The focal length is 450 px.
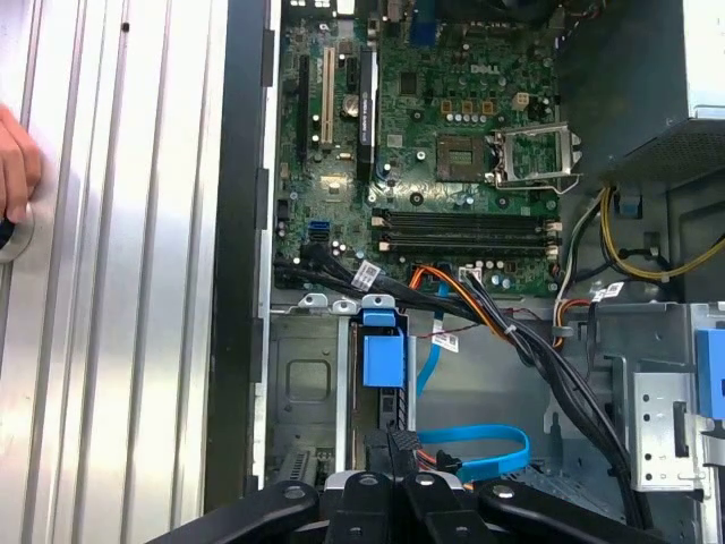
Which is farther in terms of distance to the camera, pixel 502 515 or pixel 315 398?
pixel 315 398

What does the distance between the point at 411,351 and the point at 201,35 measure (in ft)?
1.208

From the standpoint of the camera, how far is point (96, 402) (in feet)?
1.255

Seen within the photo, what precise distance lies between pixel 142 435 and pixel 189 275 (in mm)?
143

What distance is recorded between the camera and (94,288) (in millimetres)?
392

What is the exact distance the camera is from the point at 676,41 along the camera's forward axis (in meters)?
0.268

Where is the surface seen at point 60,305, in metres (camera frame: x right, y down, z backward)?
(-0.262, 0.023, -0.389)

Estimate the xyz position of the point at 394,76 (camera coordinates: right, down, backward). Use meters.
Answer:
(0.031, -0.182, -0.404)

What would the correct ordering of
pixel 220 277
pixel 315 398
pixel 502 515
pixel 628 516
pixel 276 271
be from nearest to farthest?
pixel 502 515 < pixel 220 277 < pixel 628 516 < pixel 276 271 < pixel 315 398

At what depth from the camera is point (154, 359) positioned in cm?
38.8

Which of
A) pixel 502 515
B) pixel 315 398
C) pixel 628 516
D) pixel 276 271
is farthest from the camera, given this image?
pixel 315 398

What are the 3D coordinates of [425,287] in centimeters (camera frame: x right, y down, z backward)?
(5.3, 0.7, -37.0)

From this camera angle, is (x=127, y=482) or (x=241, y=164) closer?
(x=241, y=164)

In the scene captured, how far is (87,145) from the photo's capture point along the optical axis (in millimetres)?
405

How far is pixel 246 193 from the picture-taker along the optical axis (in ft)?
0.734

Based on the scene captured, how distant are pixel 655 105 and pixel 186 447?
434 mm

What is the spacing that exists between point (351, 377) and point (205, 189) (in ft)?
0.828

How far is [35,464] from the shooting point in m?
0.374

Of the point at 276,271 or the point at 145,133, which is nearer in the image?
the point at 276,271

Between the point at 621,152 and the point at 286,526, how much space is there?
0.332 metres

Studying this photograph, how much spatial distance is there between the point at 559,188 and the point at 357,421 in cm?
27.4

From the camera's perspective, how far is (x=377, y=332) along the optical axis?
0.789 feet

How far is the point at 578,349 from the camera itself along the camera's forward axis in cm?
34.8
